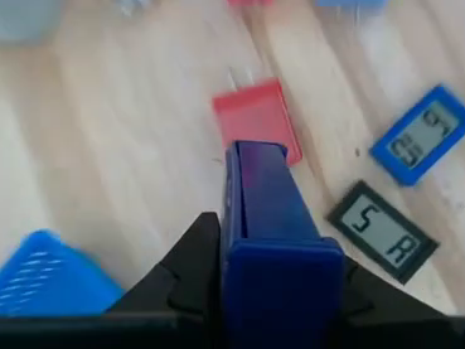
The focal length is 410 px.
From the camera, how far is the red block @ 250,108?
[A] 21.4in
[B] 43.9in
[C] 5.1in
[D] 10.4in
D
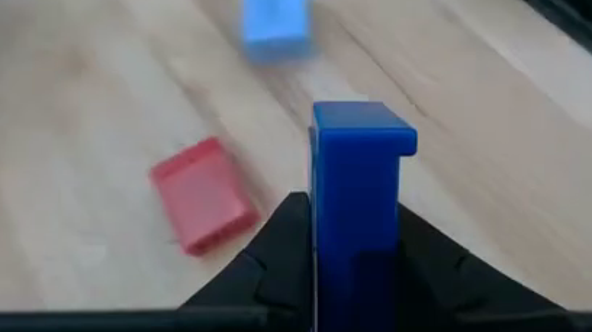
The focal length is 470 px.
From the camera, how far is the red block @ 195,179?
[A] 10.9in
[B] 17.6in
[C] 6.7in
A
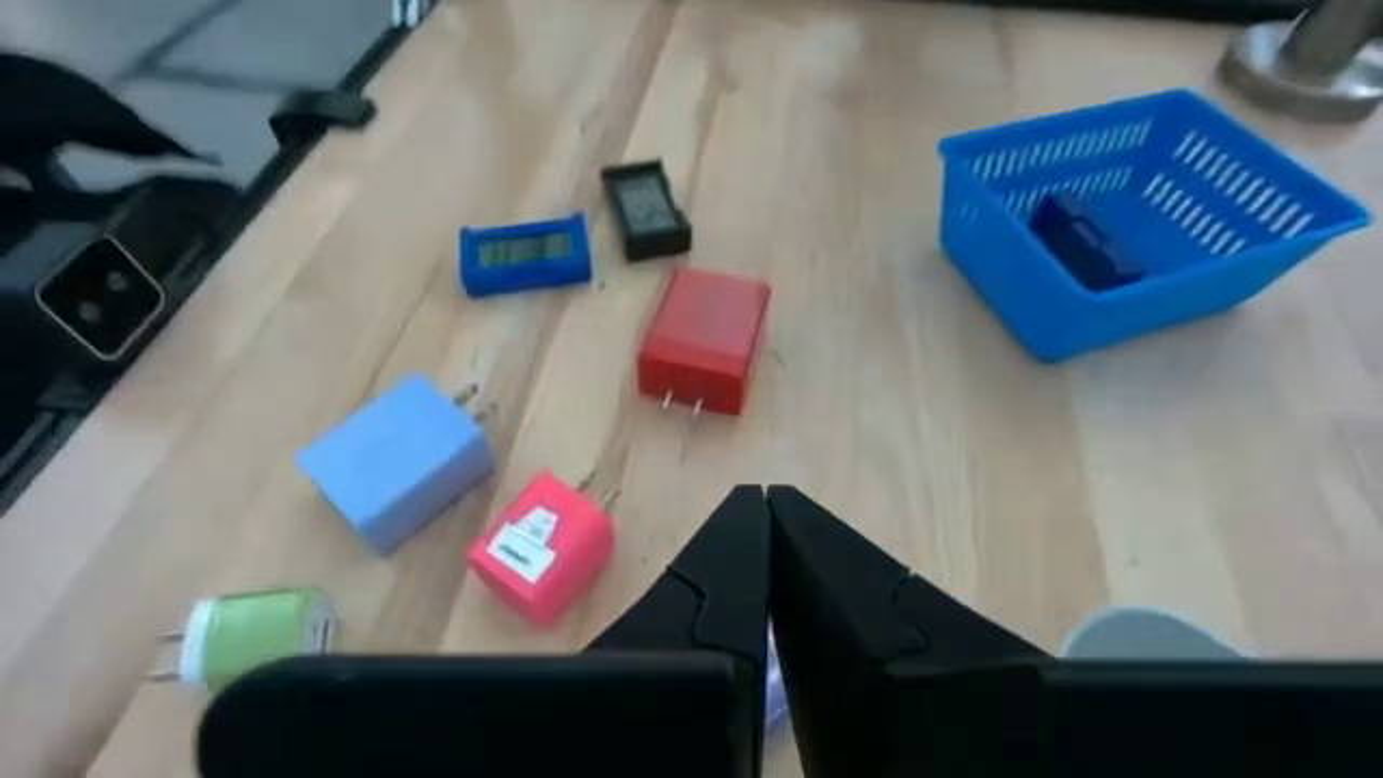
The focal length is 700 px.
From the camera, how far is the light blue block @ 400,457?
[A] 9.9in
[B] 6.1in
A
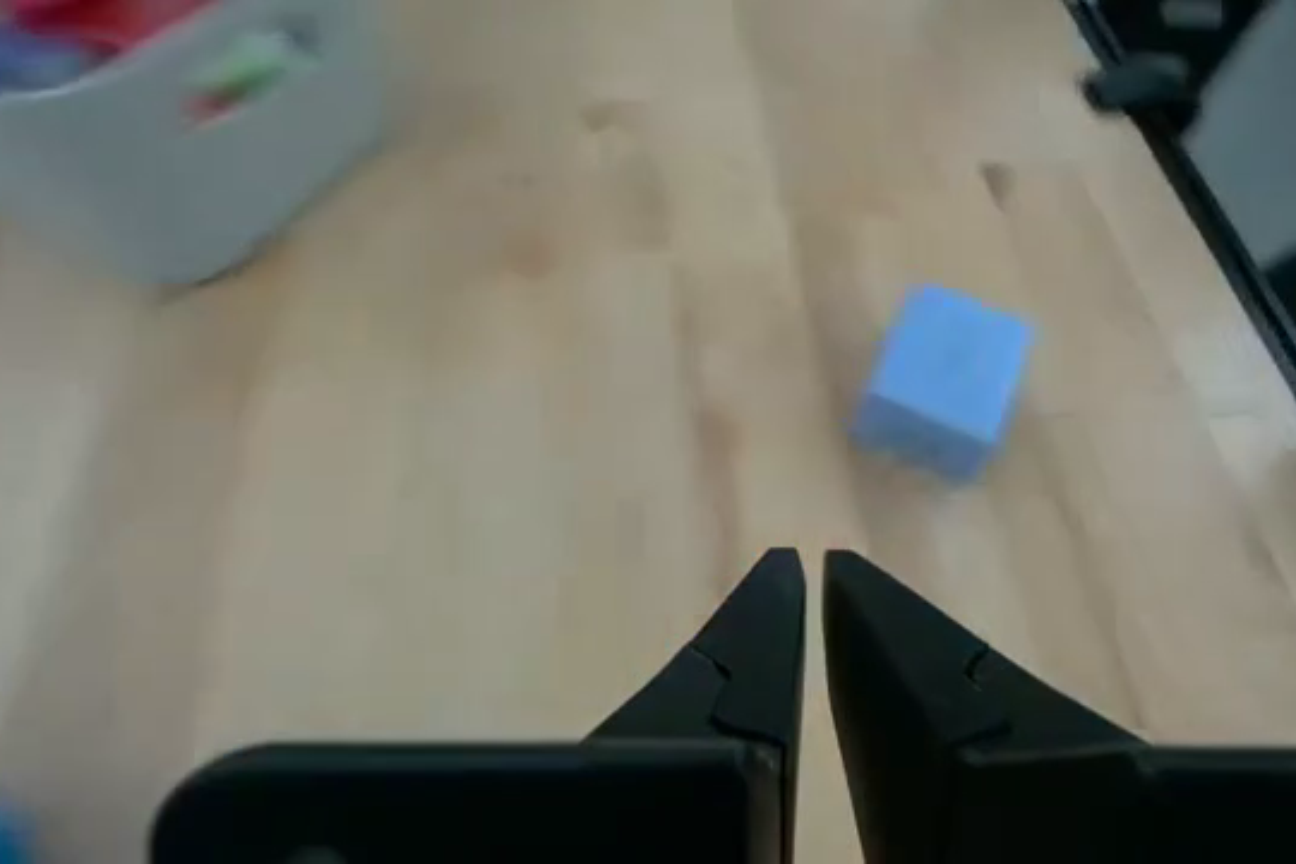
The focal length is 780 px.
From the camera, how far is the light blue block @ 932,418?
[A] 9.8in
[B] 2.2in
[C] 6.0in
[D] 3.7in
A
